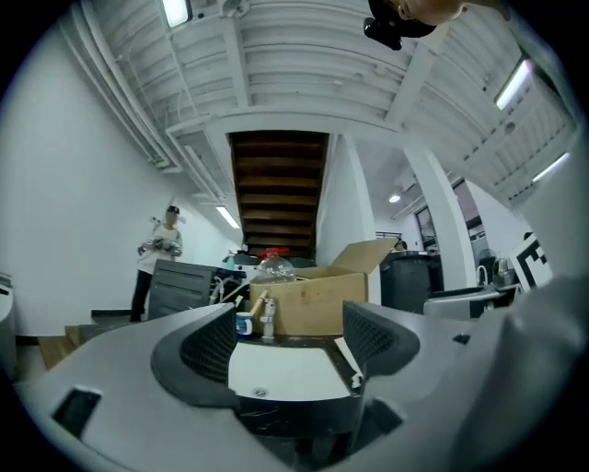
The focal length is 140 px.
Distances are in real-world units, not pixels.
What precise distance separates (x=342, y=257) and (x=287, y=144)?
1.537m

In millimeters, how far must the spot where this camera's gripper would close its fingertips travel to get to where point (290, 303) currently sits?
541

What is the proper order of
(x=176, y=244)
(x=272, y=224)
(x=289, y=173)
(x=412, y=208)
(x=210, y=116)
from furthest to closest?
1. (x=412, y=208)
2. (x=272, y=224)
3. (x=289, y=173)
4. (x=176, y=244)
5. (x=210, y=116)

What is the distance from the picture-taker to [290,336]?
549mm

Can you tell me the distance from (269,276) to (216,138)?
182.3 centimetres

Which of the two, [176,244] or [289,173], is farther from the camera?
[289,173]

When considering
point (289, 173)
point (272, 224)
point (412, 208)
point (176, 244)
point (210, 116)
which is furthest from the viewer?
point (412, 208)

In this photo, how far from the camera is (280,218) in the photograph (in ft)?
7.515

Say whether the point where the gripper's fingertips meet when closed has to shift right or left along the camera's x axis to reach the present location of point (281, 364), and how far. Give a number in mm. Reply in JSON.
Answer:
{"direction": "left", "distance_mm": 46}

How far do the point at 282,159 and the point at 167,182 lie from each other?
6.925 feet

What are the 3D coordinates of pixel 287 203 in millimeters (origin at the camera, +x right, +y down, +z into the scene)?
(-95, -505, 2119)

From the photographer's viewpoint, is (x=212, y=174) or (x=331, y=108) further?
(x=212, y=174)

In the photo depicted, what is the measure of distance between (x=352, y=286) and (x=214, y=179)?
2.713 metres

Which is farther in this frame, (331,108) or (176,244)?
(176,244)

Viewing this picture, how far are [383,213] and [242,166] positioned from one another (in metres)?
6.874

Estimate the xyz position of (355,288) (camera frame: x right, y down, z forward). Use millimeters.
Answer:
(287, 242, 592)

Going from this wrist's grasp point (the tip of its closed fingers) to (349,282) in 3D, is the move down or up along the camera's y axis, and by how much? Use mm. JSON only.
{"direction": "down", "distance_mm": 161}

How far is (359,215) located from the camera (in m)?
1.080

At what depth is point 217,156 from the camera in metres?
1.711

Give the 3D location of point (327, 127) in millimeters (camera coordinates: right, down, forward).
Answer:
(381, -1231, 1327)

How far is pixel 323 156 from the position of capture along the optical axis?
171.9 centimetres

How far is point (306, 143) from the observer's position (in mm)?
1611

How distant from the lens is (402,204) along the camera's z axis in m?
5.873

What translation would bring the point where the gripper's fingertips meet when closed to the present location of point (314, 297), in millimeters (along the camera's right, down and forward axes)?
(84, 222, 479)

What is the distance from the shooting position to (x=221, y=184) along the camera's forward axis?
2585 millimetres

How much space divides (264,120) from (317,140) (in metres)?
0.743

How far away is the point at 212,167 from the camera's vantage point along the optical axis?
2.112m
